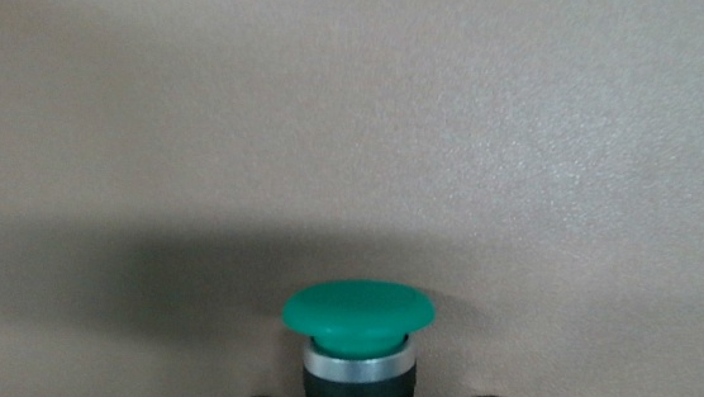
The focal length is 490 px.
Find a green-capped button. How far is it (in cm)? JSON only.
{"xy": [358, 318], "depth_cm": 11.2}
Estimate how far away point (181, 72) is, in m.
0.14
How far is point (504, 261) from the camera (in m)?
0.14
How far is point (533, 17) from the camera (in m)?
0.13
